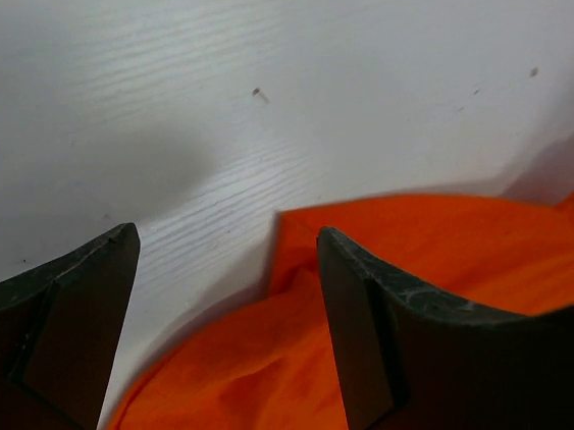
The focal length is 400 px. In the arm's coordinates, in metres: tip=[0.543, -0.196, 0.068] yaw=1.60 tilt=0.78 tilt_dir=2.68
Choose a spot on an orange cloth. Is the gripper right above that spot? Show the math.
Orange cloth: at (258, 370)
Going straight down, the gripper lands at: (188, 205)
Offset right in the picture ≈ 0.039 m
Offset up in the picture ≈ -0.101 m
Picture right, in the arm's axes = (cos(yaw), sin(yaw)) = (cos(1.60), sin(1.60)) = (-0.029, 1.000)
Picture up, in the arm's axes = (-sin(yaw), cos(yaw)) = (-1.000, -0.029)
Move = offset right × picture right + offset up × picture up = 0.039 × (-0.029, 1.000) + (-0.101) × (-1.000, -0.029) = (0.100, 0.042) m
Goal = tip + move = (0.543, -0.196) + (0.100, 0.042) = (0.643, -0.154) m
Distance to move = √(0.100² + 0.042²) = 0.108 m
Lined up (within 0.02 m)? 0.108 ≥ 0.02, so no
